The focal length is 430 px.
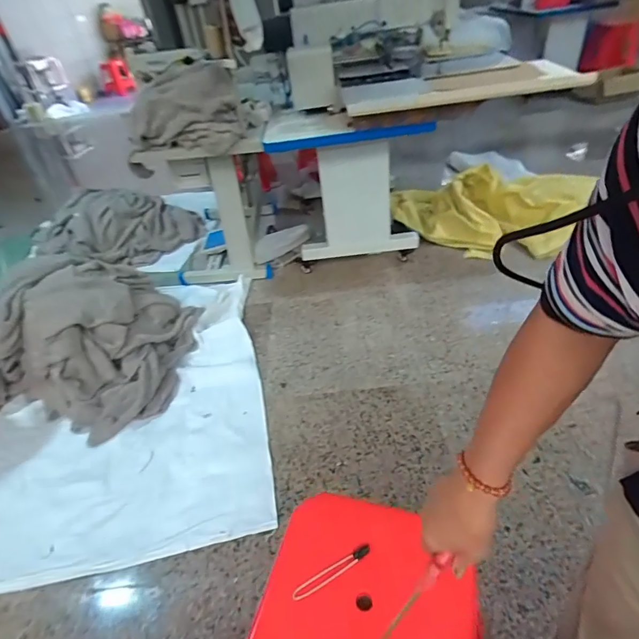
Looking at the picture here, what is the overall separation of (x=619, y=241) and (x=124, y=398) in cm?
160.3

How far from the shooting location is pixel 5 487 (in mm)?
1372

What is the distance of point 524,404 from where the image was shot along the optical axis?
40.4cm

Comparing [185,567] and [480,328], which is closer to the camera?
[185,567]

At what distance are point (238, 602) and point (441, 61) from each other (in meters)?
2.085

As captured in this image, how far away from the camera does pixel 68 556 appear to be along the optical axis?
1.187 metres

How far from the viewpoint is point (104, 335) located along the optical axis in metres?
1.523

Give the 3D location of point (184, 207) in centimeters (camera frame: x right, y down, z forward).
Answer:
(-80.1, -66.7, 253.1)

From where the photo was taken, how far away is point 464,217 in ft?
6.907

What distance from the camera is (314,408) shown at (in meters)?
1.467

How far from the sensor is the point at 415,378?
1.521m

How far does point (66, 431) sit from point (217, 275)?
3.046ft

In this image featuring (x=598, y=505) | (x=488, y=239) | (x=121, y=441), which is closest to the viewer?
(x=598, y=505)

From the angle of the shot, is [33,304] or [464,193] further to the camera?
[464,193]

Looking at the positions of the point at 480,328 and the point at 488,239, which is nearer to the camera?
the point at 480,328

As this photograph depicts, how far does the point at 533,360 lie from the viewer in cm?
40.2

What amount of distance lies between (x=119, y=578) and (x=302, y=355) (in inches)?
35.41

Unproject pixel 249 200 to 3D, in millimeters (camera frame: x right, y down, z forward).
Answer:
(-371, -629, 2255)

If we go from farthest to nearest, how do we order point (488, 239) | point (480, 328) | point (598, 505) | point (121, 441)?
point (488, 239), point (480, 328), point (121, 441), point (598, 505)

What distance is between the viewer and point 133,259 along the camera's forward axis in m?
2.225

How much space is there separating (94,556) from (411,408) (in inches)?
40.61

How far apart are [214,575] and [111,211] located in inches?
77.66

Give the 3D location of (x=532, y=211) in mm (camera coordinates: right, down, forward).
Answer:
(1013, -515, 2019)
